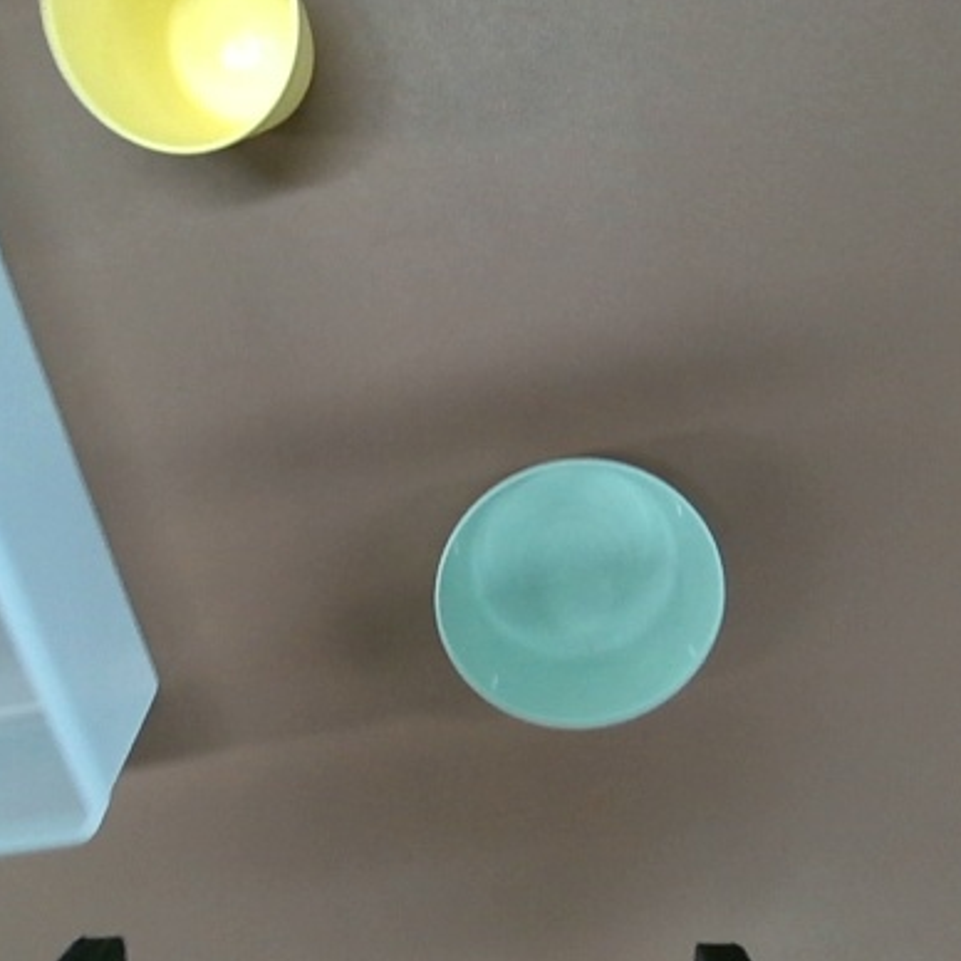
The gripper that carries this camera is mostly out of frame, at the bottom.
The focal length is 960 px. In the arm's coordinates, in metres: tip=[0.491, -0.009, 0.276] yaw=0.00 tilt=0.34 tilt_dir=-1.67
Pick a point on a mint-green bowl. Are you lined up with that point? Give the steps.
Mint-green bowl: at (580, 585)
Spot straight below the gripper: (472, 471)
Error right in the image: about 0.049 m
Error up in the image: about -0.054 m
Image right, in the arm's axes = (cos(yaw), sin(yaw)) = (cos(0.00), sin(0.00)) = (1.000, 0.000)
Image up, in the arm's axes = (-sin(yaw), cos(yaw)) = (0.000, 1.000)
Move = error right * image right + error up * image up = 0.049 * (1.000, 0.000) + (-0.054) * (0.000, 1.000) = (0.049, -0.054) m
New position = tip + move = (0.491, -0.009) + (0.049, -0.054) = (0.540, -0.063) m
Distance to move = sqrt(0.049^2 + (-0.054)^2) = 0.073 m
Lined up (within 0.02 m)? 0.073 >= 0.02, so no
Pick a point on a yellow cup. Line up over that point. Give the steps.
Yellow cup: at (184, 70)
Spot straight below the gripper: (472, 471)
Error right in the image: about -0.105 m
Error up in the image: about 0.158 m
Image right, in the arm's axes = (cos(yaw), sin(yaw)) = (cos(0.00), sin(0.00)) = (1.000, 0.000)
Image up, in the arm's axes = (-sin(yaw), cos(yaw)) = (0.000, 1.000)
Move = error right * image right + error up * image up = -0.105 * (1.000, 0.000) + 0.158 * (0.000, 1.000) = (-0.105, 0.158) m
New position = tip + move = (0.491, -0.009) + (-0.105, 0.158) = (0.386, 0.149) m
Distance to move = sqrt((-0.105)^2 + 0.158^2) = 0.190 m
Lined up before moving (within 0.02 m)? 0.190 >= 0.02, so no
